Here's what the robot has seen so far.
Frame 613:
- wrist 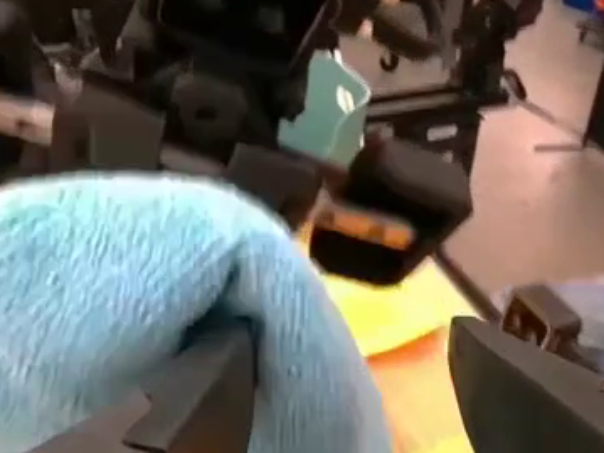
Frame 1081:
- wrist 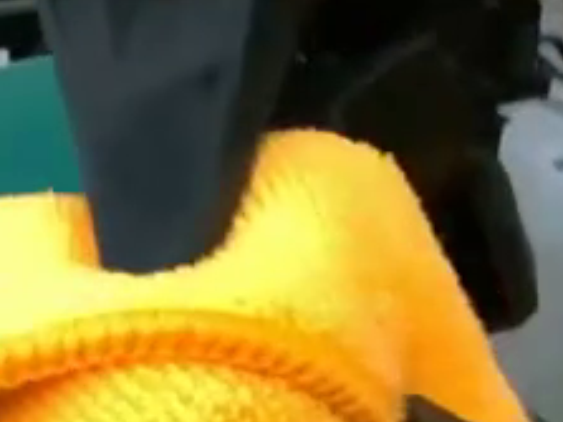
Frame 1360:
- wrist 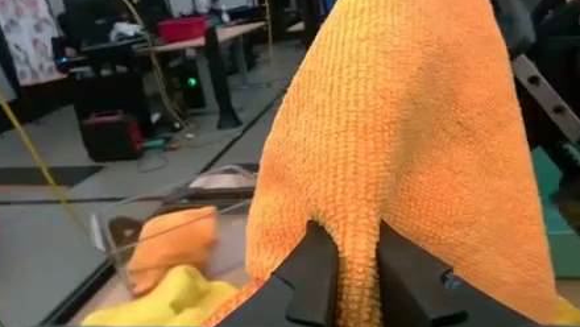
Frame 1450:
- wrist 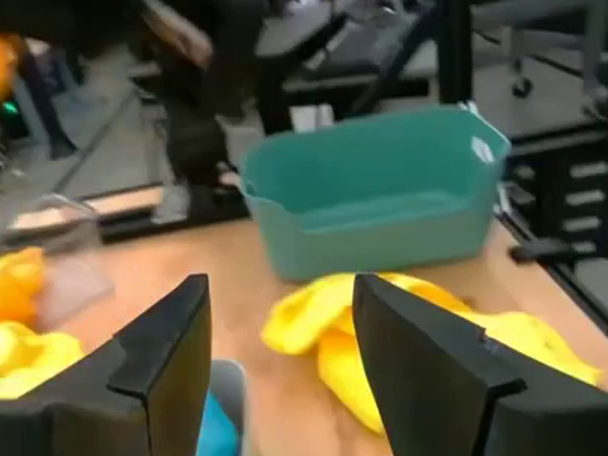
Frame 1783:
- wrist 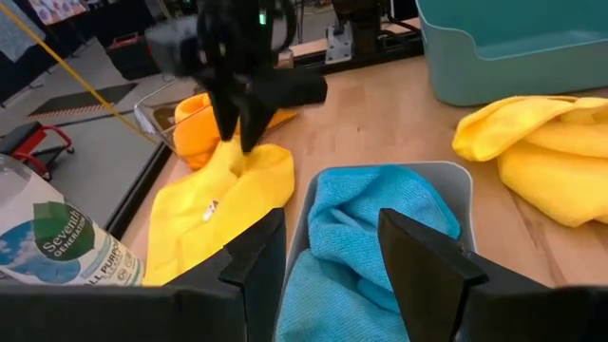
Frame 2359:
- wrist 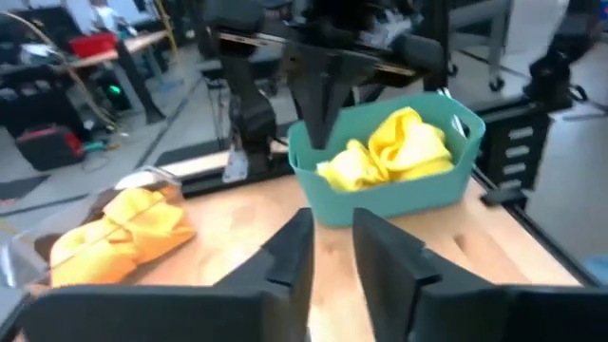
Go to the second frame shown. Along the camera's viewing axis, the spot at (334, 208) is 10.8 centimeters out.
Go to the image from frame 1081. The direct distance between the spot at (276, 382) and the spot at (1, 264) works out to 3.6 centimeters.
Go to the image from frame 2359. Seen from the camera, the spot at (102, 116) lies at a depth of 394.1 centimeters.
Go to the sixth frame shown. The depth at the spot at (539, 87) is 61.3 centimeters.
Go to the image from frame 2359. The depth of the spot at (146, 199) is 51.0 centimeters.
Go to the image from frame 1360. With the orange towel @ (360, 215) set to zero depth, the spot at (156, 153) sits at 391.4 centimeters.
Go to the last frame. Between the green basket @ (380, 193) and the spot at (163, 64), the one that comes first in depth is the green basket @ (380, 193).
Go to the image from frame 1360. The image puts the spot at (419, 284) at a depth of 6.9 centimeters.
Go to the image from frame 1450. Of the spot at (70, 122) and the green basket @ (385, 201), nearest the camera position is the green basket @ (385, 201).
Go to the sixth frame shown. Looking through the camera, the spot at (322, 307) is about 37.4 centimeters away.
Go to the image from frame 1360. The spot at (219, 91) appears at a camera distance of 449.1 centimeters.
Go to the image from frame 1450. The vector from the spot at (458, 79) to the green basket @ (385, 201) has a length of 17.7 centimeters.
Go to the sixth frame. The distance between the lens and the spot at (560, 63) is 56.0 centimeters.
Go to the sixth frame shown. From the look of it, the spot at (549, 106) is 60.7 centimeters from the camera.
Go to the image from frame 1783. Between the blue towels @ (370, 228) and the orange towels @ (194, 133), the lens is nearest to the blue towels.
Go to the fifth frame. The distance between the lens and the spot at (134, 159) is 229.9 centimeters.
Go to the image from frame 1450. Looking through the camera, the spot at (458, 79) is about 64.1 centimeters away.
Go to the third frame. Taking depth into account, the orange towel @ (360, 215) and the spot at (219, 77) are 452.3 centimeters apart.
